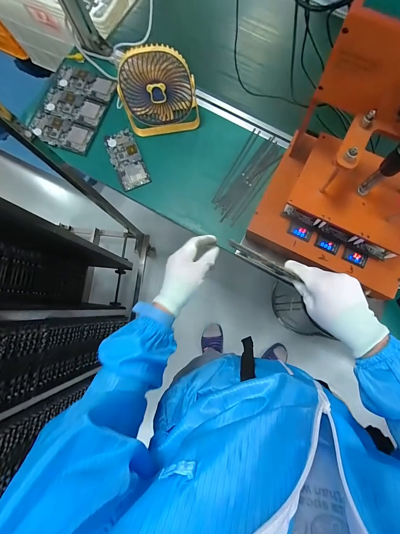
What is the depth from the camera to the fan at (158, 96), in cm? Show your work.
Edge pixels: (157, 44), (157, 135)
Real size across the line of sight ≈ 20.5 cm
Size in the image = 135 - 44 = 91 px
Focal length ≈ 260 px
Depth = focal length × real size / size in the image = 260 × 20.5 / 91 = 58.6 cm
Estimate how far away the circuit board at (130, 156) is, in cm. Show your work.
Edge pixels: (115, 133), (138, 187)
Real size across the line of sight ≈ 14.4 cm
Size in the image = √((138 - 115)² + (187 - 133)²) = 59 px
Depth = focal length × real size / size in the image = 260 × 14.4 / 59 = 63.5 cm
